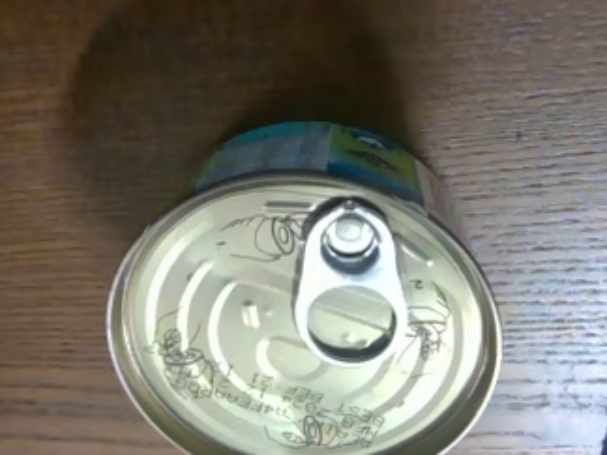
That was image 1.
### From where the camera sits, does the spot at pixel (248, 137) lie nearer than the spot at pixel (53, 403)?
Yes

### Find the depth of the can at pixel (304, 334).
11.9 centimetres

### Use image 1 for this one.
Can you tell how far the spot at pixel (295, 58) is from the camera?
12.6 centimetres

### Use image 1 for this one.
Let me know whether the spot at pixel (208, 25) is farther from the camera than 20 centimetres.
No

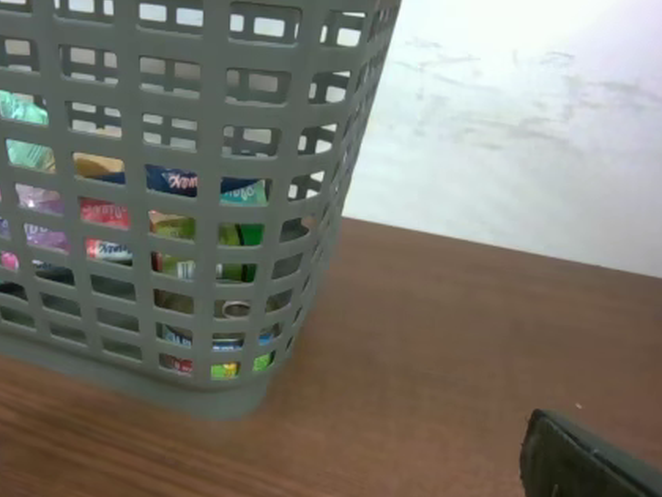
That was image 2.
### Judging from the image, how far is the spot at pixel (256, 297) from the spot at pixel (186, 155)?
8.4 centimetres

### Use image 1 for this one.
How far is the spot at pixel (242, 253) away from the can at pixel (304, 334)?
2.1 centimetres

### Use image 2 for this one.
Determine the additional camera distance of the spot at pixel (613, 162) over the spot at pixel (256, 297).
30.8 centimetres

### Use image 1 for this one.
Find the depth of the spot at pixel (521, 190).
13.5 centimetres

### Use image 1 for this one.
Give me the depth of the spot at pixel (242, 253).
11.3 centimetres

